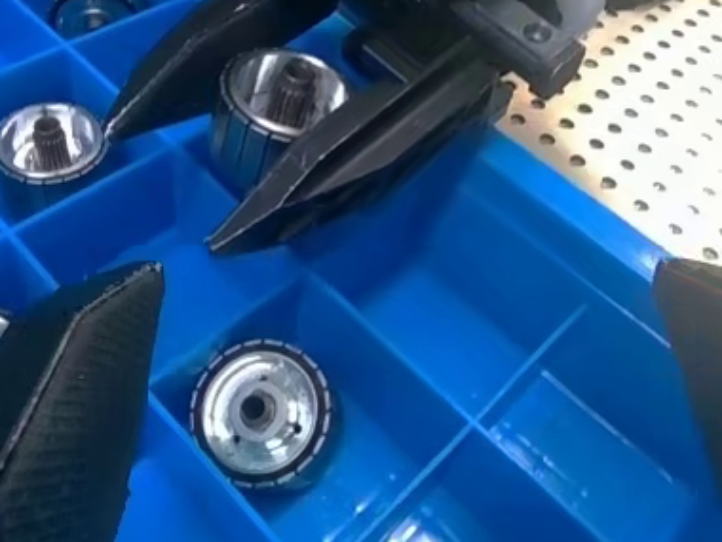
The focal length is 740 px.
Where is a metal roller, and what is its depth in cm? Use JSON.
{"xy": [278, 92], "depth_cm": 17.9}
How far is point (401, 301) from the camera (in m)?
0.227
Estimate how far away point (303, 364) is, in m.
0.187
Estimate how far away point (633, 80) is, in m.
0.349
